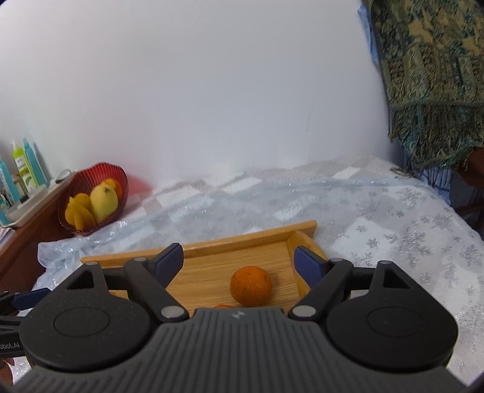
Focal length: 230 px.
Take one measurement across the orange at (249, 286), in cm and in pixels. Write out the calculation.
True size ≈ 4.3 cm
Opposite edges: (229, 286), (273, 286)
Size in pixels = 273 − 229 = 44 px
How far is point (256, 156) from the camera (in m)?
0.585
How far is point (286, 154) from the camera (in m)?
0.577
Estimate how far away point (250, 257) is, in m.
0.275
